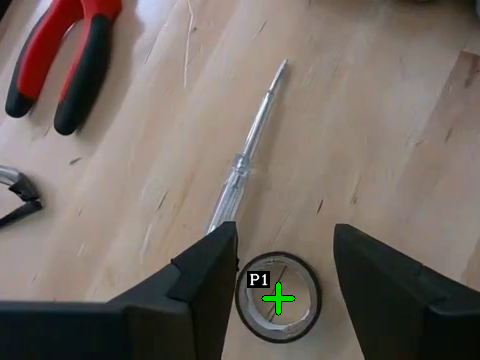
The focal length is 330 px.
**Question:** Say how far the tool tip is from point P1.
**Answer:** Around 7.4 centimetres.

